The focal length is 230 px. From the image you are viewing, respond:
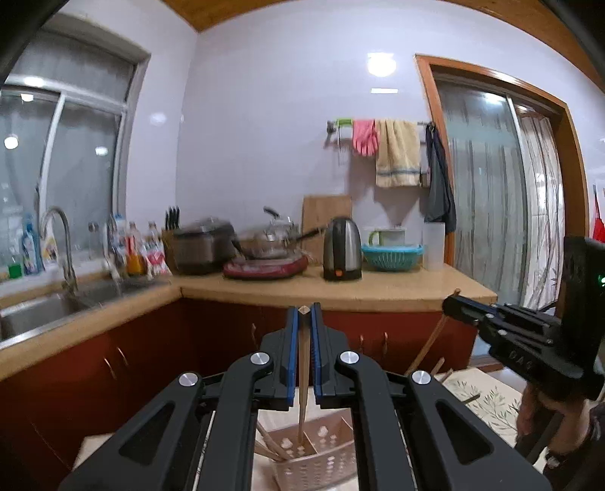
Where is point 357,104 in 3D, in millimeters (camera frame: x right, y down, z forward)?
(300, -840, 1085)

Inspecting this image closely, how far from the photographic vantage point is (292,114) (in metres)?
1.18

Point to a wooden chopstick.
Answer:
(303,378)

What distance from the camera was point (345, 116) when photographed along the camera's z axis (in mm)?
1114

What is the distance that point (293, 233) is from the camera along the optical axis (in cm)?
92.8

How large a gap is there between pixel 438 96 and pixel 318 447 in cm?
157.7

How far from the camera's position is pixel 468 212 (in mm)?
1244

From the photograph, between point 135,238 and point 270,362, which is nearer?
point 270,362

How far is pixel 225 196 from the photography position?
135.1cm

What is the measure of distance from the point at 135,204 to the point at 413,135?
63.20 inches

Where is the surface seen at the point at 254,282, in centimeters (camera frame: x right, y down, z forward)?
(-18.8, 11.0, 85.6)

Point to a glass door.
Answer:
(503, 189)

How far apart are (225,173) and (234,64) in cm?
88.6

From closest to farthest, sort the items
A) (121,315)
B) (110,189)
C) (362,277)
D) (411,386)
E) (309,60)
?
1. (411,386)
2. (121,315)
3. (362,277)
4. (110,189)
5. (309,60)

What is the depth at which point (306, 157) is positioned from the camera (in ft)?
3.95

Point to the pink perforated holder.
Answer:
(318, 461)

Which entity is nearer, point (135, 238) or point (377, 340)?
point (377, 340)

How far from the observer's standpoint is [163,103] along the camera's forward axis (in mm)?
1177

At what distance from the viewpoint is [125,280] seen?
86.1 cm

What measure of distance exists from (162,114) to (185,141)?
291 mm
